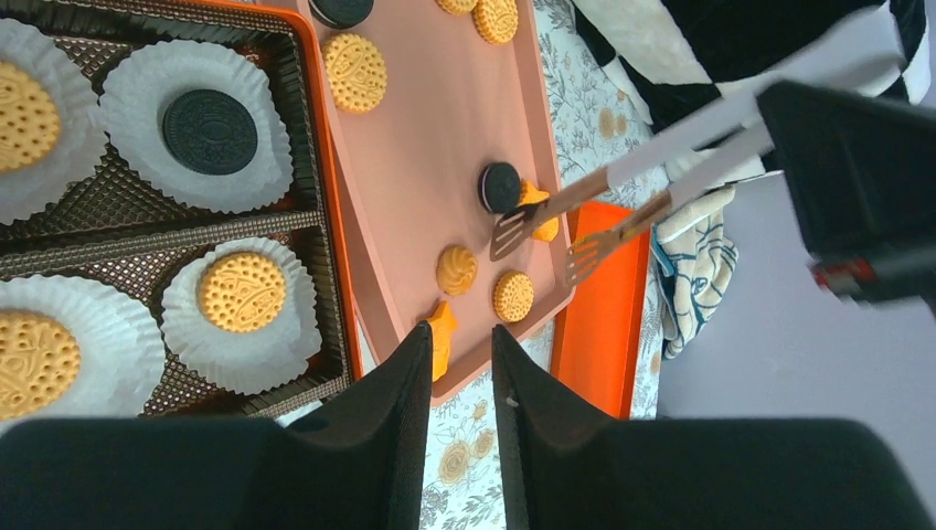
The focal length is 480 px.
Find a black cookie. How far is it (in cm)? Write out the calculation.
Location: (209, 129)
Endpoints: (209, 89), (209, 173)
Size in the image = 173 - 89 = 84 px
Actual size ≈ 4.4 cm
Distance from the camera = focal length × actual size / size in the image = 480 × 4.4 / 84 = 25.1 cm
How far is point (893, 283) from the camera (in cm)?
17.7
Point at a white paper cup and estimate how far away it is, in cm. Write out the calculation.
Location: (252, 361)
Endpoints: (180, 357), (311, 278)
Size in the image = √((311 - 180)² + (357 - 278)²) = 153 px
Actual size ≈ 8.3 cm
Distance from the camera = focal length × actual size / size in the image = 480 × 8.3 / 153 = 26.0 cm
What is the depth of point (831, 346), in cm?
70.3
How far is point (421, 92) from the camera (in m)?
0.358
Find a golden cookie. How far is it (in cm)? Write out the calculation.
Location: (40, 356)
Endpoints: (40, 316), (40, 407)
Size in the image = 407 - 316 = 91 px
Actual size ≈ 4.3 cm
Distance from the camera = focal length × actual size / size in the image = 480 × 4.3 / 91 = 22.7 cm
